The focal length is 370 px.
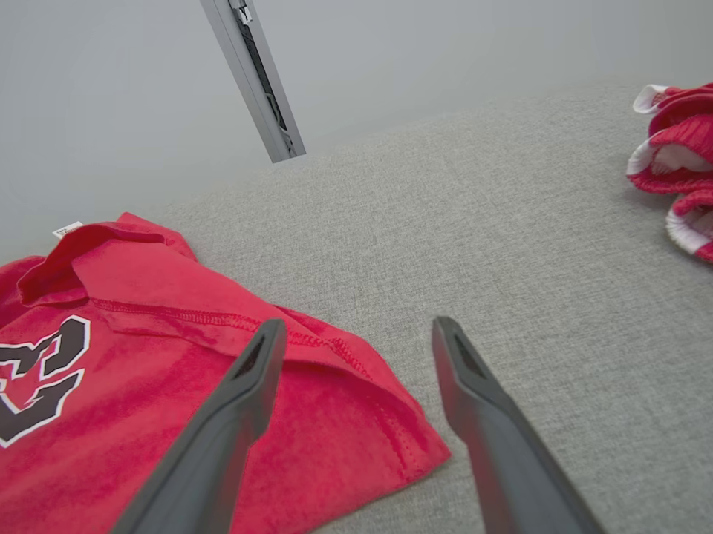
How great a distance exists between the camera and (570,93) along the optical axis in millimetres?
333

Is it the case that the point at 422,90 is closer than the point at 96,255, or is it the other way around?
the point at 96,255

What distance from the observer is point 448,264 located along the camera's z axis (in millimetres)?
189

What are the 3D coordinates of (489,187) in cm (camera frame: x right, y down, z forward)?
(8.3, -5.0, 23.6)

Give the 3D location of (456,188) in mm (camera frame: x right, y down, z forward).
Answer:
(65, -51, 244)

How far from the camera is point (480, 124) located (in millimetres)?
320

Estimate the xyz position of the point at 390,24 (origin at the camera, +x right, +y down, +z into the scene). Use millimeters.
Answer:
(50, -362, 569)

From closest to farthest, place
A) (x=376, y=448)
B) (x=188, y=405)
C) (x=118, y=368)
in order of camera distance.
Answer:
(x=376, y=448)
(x=188, y=405)
(x=118, y=368)

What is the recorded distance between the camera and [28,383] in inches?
7.40

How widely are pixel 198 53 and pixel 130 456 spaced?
606 millimetres

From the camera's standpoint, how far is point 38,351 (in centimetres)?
20.7

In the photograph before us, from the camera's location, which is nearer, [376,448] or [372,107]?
[376,448]

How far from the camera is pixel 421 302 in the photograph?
0.17 meters

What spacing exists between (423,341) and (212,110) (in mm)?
604

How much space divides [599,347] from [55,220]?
87.6 centimetres

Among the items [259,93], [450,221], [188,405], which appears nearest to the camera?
[188,405]

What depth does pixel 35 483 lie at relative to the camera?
13.2 cm

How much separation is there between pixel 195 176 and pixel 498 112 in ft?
1.76

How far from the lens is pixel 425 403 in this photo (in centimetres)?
13.7

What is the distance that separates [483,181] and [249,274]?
0.526 feet

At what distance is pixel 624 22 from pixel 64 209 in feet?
3.29

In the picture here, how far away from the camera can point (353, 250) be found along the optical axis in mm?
216

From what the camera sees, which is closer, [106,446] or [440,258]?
[106,446]
